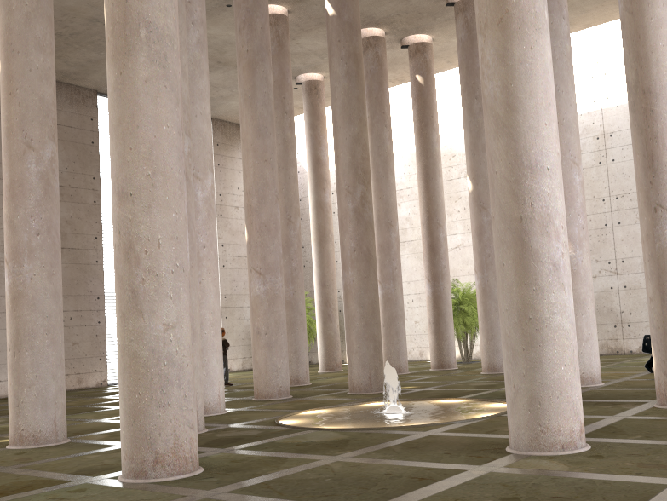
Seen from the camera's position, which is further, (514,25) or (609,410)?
(609,410)

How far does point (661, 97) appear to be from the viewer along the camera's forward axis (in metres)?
10.8

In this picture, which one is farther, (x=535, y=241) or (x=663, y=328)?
(x=663, y=328)

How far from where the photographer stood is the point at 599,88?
25280 millimetres

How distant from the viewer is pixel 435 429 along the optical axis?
10.1 meters

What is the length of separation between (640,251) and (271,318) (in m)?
13.7

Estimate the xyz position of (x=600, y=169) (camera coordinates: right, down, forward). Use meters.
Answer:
(8.98, -2.73, 25.11)

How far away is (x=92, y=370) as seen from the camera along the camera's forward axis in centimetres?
2598

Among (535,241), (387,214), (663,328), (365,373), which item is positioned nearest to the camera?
(535,241)

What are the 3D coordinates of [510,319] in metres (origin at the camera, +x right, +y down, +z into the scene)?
(1.88, 0.74, 7.96)

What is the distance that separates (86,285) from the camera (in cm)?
2619

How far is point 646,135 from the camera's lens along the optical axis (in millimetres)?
10918

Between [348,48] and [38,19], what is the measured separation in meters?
7.19

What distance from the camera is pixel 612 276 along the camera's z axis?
81.1ft

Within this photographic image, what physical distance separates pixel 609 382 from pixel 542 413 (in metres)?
8.32

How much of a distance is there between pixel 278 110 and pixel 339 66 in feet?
13.9

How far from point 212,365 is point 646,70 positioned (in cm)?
890

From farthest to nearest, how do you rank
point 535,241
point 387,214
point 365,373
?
point 387,214
point 365,373
point 535,241

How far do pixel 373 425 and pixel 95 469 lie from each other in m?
3.96

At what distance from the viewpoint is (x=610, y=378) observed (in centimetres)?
1594

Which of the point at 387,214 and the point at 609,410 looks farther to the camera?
the point at 387,214

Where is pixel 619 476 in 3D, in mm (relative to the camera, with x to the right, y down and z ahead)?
(2463, 1946, 6378)

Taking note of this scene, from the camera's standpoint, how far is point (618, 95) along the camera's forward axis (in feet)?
81.6
